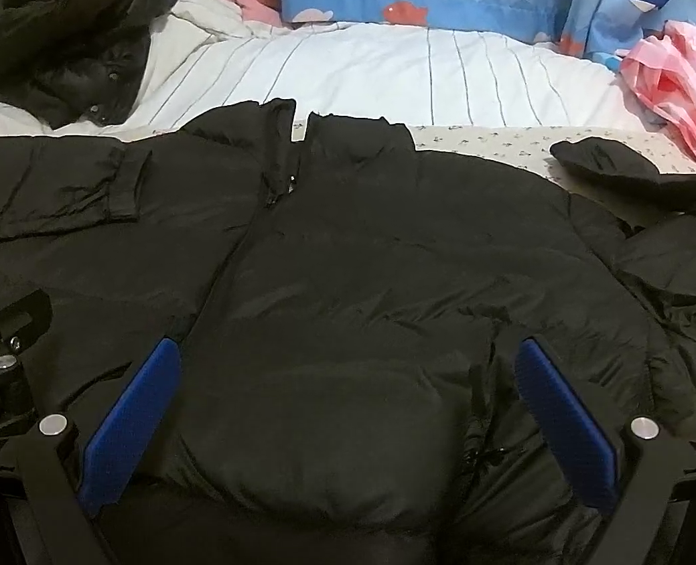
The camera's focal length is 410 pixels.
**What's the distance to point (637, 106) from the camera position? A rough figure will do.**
21in

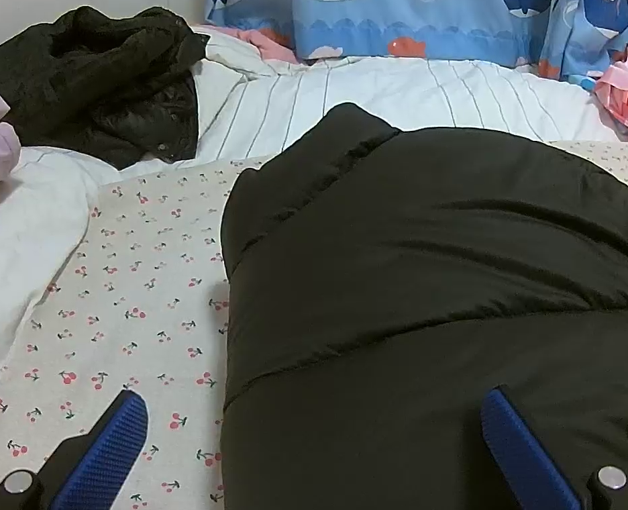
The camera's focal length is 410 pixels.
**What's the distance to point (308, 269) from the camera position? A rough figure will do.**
8in

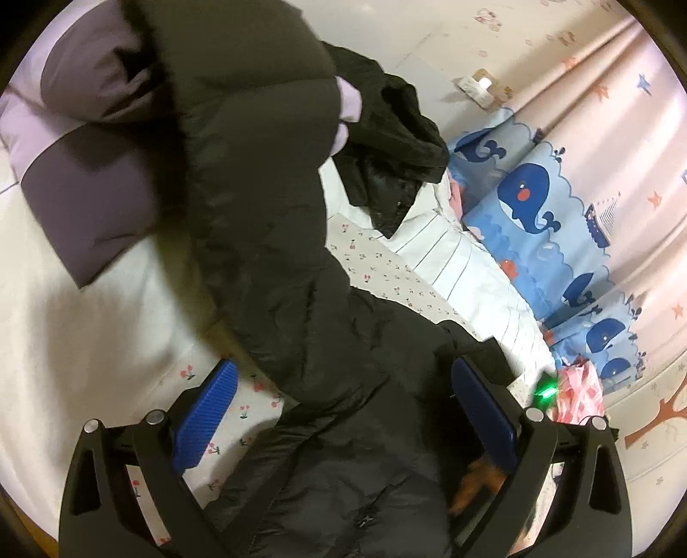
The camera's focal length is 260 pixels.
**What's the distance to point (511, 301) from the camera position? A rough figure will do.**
32in

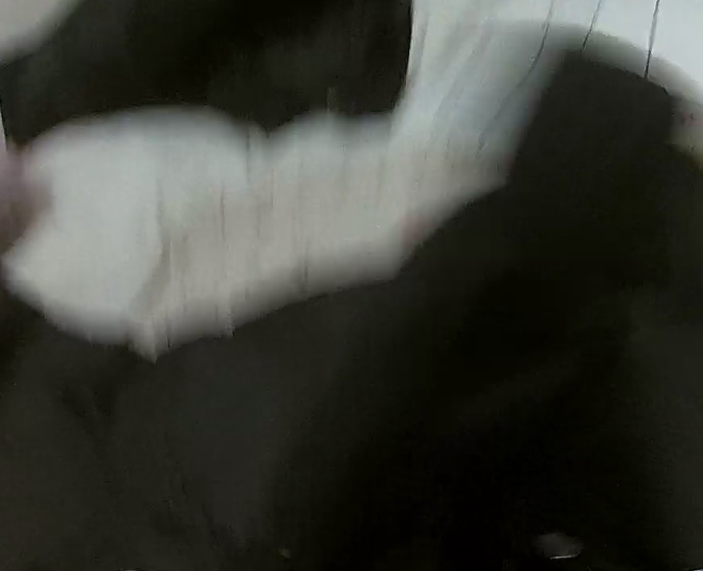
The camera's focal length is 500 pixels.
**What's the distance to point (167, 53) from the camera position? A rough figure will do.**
17in

